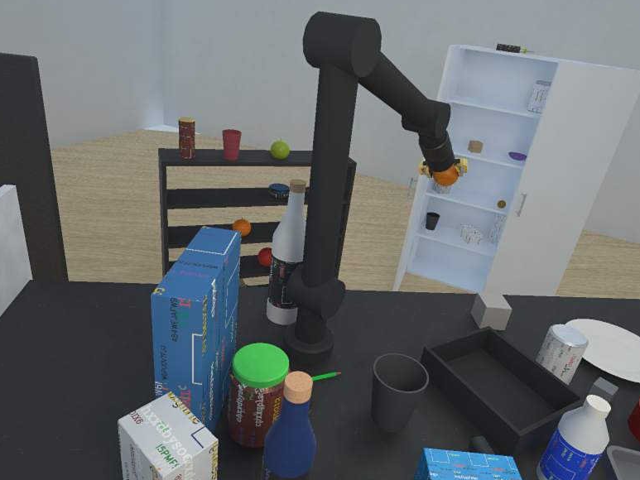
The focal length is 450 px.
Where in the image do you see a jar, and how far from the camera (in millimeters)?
[255, 392], 621 millimeters

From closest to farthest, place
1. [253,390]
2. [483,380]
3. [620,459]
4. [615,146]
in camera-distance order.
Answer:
[253,390] → [620,459] → [483,380] → [615,146]

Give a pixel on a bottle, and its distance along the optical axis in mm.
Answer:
(286, 256), 873 mm

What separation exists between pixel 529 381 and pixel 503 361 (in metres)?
0.060

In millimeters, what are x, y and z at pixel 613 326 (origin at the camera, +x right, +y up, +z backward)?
(692, -204, -1069)

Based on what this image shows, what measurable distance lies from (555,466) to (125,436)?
1.918 ft

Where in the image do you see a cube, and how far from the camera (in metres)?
[603, 390], 0.834 metres

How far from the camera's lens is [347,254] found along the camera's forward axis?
280.8 cm

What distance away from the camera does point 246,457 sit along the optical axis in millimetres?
659

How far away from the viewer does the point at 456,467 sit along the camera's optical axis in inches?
23.83

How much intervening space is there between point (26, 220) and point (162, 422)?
3.150 ft

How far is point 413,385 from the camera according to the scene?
2.454ft

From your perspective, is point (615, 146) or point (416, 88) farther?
point (615, 146)

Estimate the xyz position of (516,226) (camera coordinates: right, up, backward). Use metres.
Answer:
(0.945, 0.066, -2.188)

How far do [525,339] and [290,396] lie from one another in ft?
2.349

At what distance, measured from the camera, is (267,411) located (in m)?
0.640

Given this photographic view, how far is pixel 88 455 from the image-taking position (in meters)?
0.631

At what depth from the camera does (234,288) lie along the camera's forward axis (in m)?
0.690

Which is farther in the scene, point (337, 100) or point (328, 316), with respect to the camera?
point (328, 316)

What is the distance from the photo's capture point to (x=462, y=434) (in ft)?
2.441
